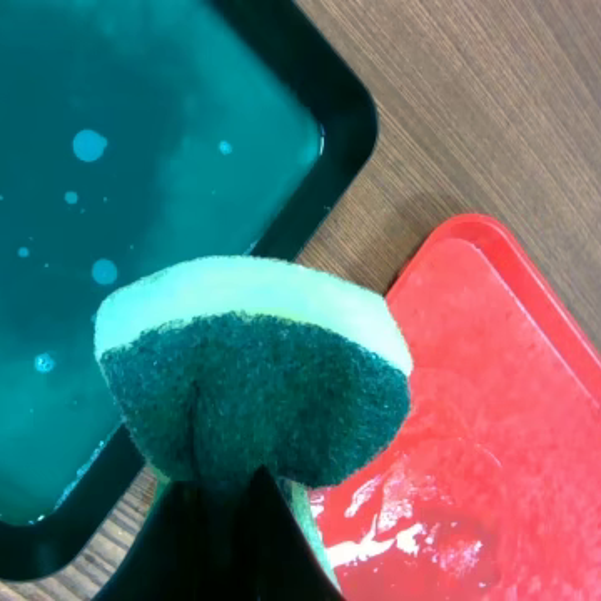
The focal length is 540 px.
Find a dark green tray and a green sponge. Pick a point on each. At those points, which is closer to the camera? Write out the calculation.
Dark green tray: pixel (266, 161), depth ≈ 28.1 cm
Green sponge: pixel (251, 349), depth ≈ 7.6 cm
Depths: 7.6 < 28.1
Answer: green sponge
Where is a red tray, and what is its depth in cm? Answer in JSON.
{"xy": [526, 499], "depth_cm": 37.7}
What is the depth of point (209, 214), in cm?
27.2
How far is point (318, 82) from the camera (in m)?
0.27
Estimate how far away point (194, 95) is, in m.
0.27
